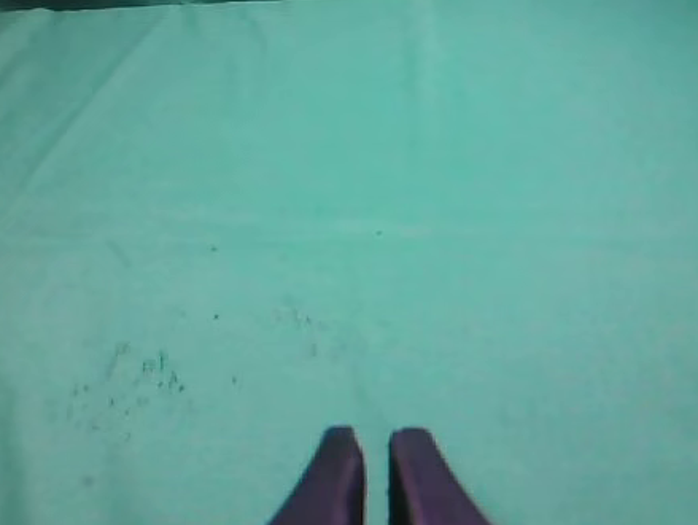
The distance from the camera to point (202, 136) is 19 inches.
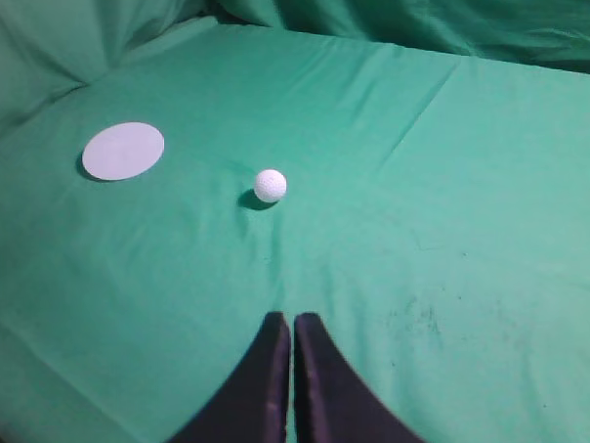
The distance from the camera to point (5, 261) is 23 inches.
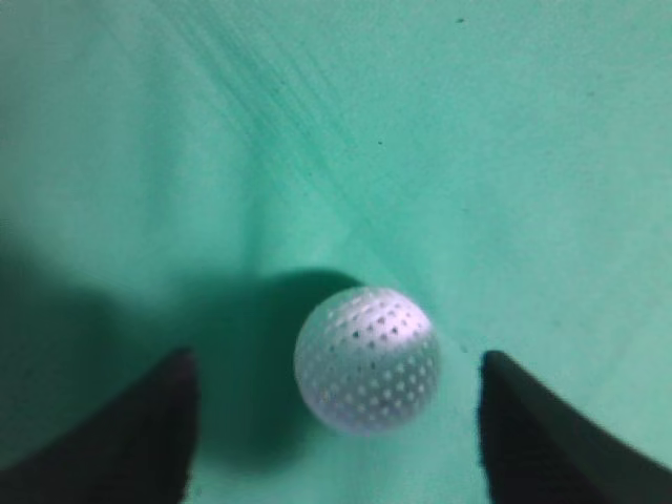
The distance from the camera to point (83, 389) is 7 inches.
